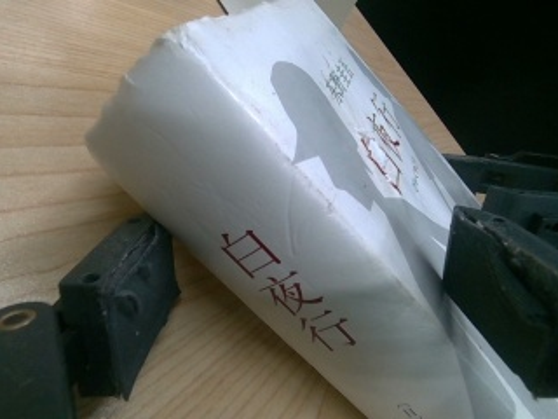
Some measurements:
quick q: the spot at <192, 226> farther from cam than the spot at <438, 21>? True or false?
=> false
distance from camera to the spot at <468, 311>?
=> approximately 8.7 cm
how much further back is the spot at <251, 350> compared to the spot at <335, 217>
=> approximately 3.9 cm
